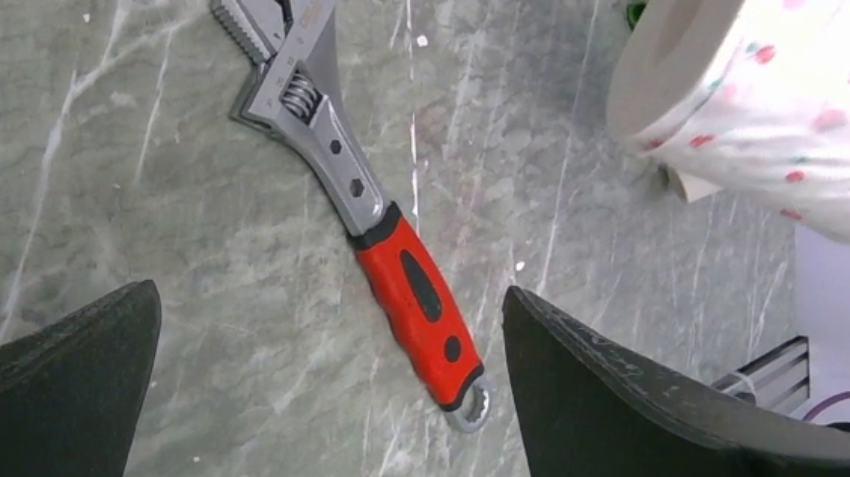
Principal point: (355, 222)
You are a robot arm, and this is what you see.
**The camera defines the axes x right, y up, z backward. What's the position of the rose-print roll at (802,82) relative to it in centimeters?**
(15.8, 5.0, -22.8)

